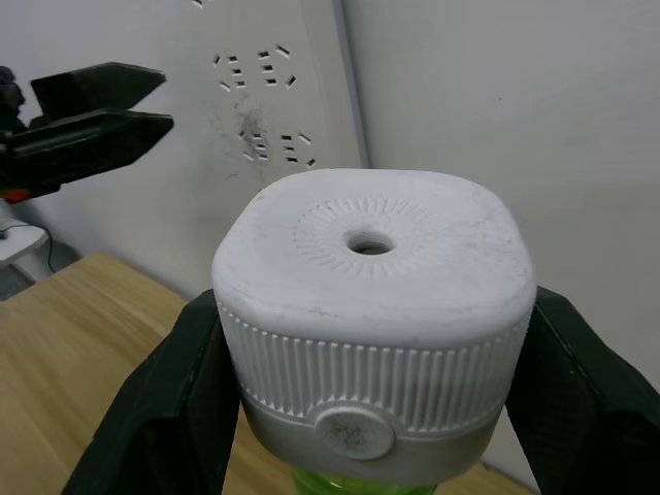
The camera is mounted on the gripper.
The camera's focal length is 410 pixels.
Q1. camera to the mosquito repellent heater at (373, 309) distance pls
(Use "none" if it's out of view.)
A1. 5.8 cm

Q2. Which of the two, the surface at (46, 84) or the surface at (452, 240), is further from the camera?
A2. the surface at (46, 84)

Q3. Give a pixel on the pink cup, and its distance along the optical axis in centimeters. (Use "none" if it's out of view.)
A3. none

